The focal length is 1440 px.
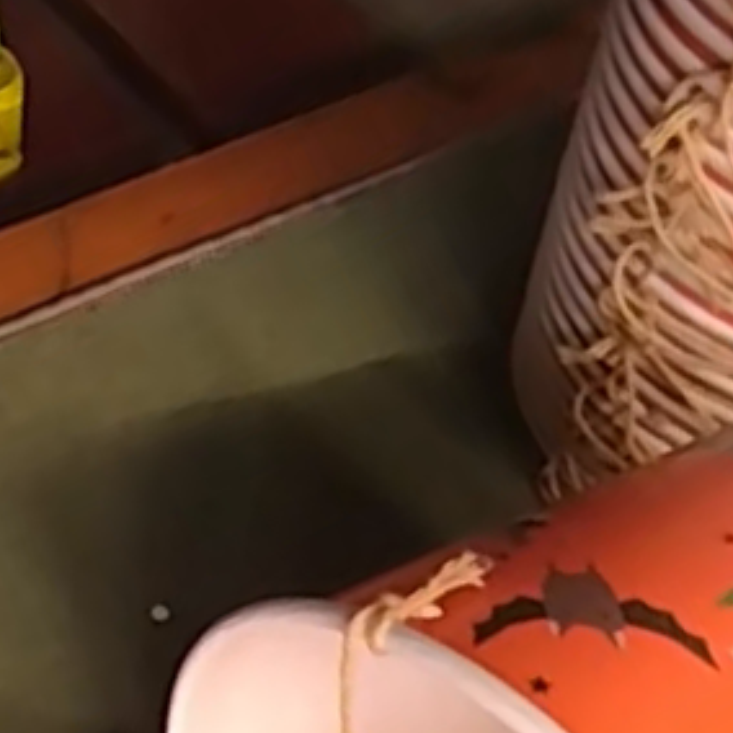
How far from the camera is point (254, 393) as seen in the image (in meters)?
0.467

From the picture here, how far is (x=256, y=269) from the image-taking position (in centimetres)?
50.3

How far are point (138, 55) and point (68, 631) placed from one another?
73.1 centimetres

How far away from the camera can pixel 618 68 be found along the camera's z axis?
0.390 m

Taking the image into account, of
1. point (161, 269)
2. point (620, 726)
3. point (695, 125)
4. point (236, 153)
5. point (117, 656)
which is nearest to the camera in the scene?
point (620, 726)

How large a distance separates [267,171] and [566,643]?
1.130 feet

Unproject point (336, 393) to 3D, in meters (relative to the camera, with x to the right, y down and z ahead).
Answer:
(-0.010, 0.009, 0.475)

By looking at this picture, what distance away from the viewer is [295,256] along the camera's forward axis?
0.511 metres

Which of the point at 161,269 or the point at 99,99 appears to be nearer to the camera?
the point at 161,269

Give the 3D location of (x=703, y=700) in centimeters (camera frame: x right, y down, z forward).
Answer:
(5.3, 5.3, 23.3)

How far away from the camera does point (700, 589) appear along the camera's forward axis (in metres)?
0.256

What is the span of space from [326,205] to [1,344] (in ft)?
0.450

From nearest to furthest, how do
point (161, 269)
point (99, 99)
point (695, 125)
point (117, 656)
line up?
1. point (695, 125)
2. point (117, 656)
3. point (161, 269)
4. point (99, 99)

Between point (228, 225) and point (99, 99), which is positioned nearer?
point (228, 225)

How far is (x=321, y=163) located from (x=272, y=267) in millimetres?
70

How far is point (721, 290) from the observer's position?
14.73 inches

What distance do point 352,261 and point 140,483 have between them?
0.410ft

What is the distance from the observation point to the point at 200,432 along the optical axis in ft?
1.486

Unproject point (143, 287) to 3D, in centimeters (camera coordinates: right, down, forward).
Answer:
(-7.8, -2.7, 49.8)

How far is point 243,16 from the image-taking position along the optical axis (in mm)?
1047

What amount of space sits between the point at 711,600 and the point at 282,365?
24.3 centimetres

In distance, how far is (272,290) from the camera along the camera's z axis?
1.627ft
